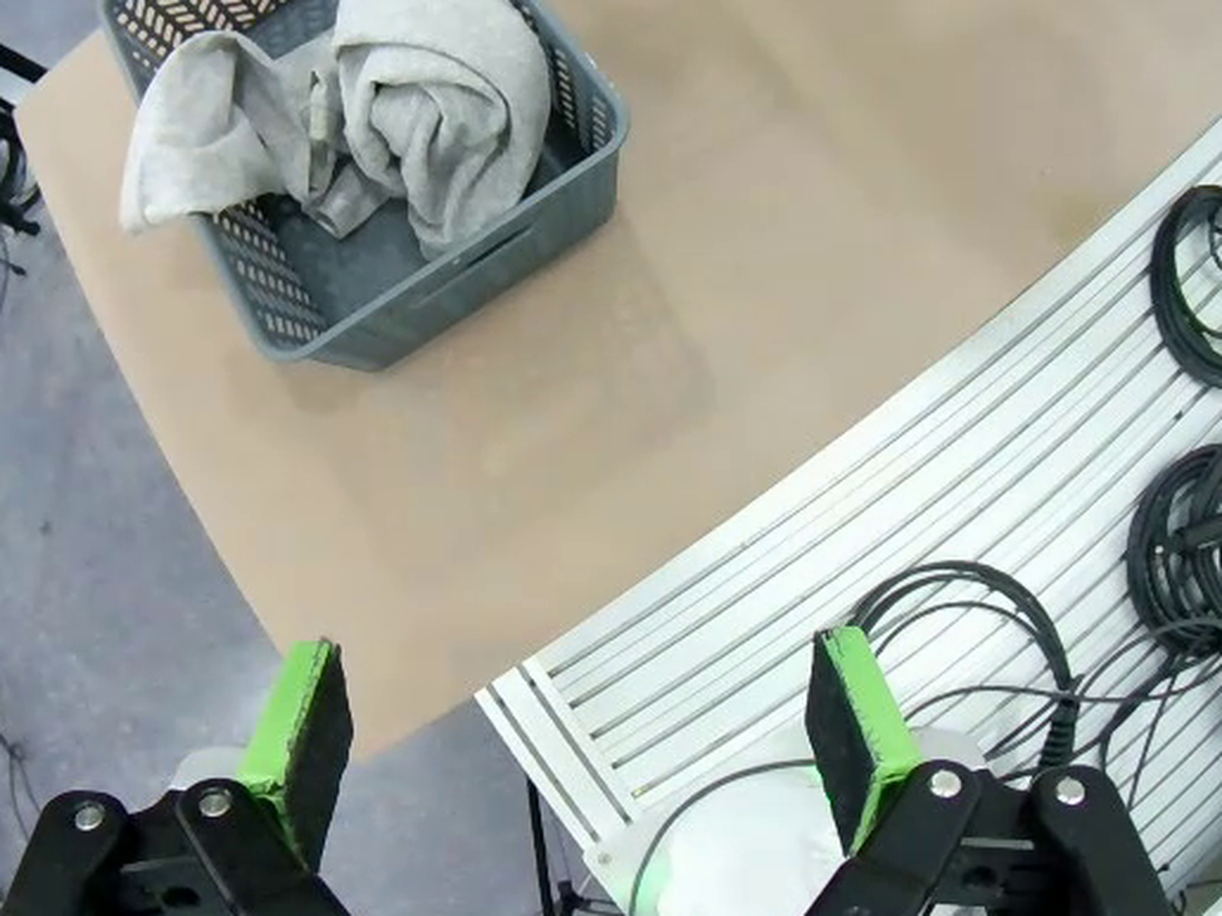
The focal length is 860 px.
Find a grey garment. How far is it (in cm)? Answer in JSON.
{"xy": [442, 60], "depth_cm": 41.7}
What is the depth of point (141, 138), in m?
0.433
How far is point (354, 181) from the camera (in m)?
0.548
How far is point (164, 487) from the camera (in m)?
1.493
